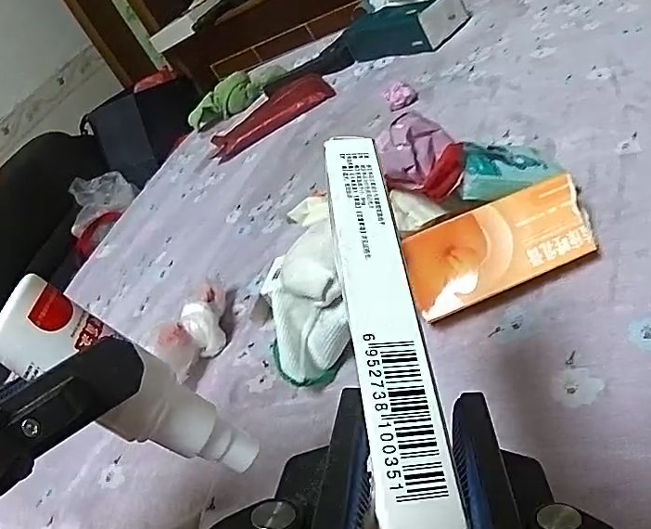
1. From where this photo was taken, how far away is the surface at (500, 35)? Tell me briefly.
Roughly 569 millimeters.
2. What distance separates the surface at (481, 496) from the camera? Tell me briefly.
Approximately 81 millimeters.
3. Which is nearer to us in this shot, the surface at (242, 505) or the surface at (269, 19)? Tell me briefly.
That's the surface at (242, 505).
4. Which one is closer to the lens, the surface at (211, 129) or the surface at (425, 196), in this image? Tell me briefly.
Closer: the surface at (425, 196)
5. how about the surface at (353, 151), is it farther than 70 millimeters from the camera
yes
